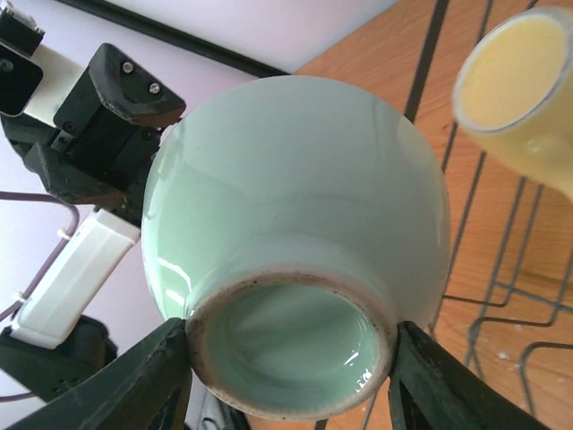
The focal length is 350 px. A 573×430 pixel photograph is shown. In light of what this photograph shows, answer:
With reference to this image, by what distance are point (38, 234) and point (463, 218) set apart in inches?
31.58

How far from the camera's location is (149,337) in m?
0.079

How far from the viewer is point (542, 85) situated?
0.145 meters

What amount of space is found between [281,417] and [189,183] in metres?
0.066

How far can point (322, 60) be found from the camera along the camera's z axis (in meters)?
0.674

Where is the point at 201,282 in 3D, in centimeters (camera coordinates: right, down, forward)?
(-2.0, 1.7, 8.5)

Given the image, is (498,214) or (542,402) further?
(498,214)

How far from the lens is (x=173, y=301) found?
96mm

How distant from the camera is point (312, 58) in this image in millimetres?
720

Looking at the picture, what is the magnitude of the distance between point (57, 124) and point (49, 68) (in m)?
0.039

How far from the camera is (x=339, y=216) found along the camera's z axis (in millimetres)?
85

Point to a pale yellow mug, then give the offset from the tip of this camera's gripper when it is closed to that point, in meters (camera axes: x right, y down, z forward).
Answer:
(519, 81), offset (0.102, -0.091, 0.058)

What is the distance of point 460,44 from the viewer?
0.353 m

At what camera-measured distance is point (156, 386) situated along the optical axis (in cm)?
7.1

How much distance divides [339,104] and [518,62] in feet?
0.368

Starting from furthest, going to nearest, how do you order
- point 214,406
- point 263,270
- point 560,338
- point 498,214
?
point 214,406
point 498,214
point 560,338
point 263,270

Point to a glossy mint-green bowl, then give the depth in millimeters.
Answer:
(295, 205), 85 millimeters

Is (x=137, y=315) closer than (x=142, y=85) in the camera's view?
No

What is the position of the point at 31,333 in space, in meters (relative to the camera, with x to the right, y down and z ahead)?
(-0.276, 0.130, 0.376)
